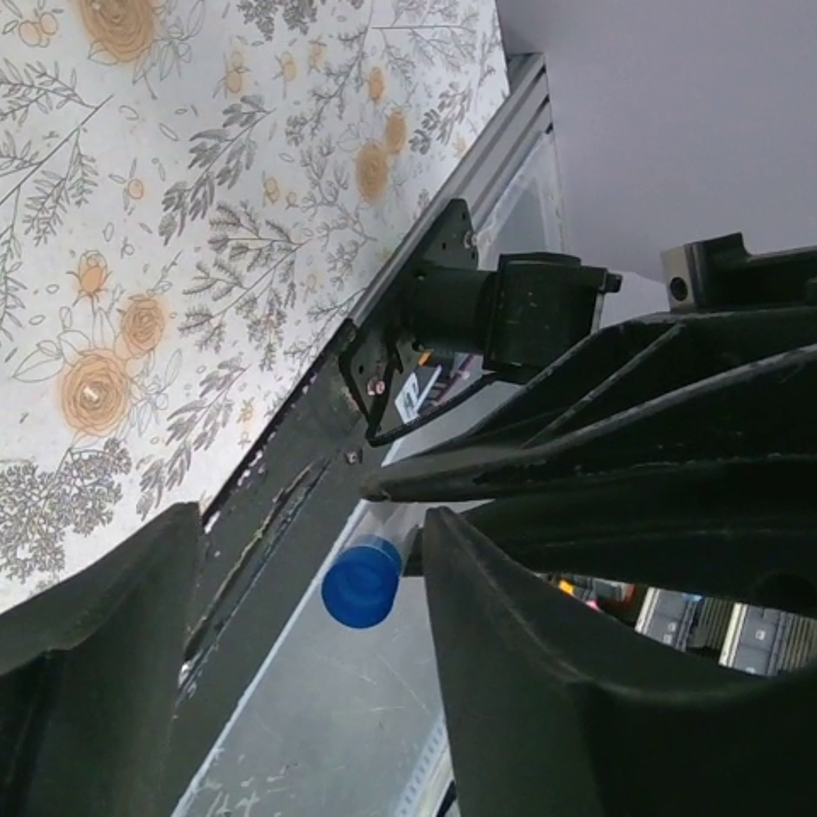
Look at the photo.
**Is the floral table cover at (x=55, y=208) supposed to come closer to the camera or go farther from the camera to get to the blue cap at (x=361, y=582)?**
Closer

**right or left: where does the blue cap at (x=361, y=582) have to go to get to the floral table cover at (x=55, y=208)?**
Left

**The floral table cover at (x=55, y=208) is the goal: which vertical direction on screen gets the blue cap at (x=361, y=582) there?**
Up

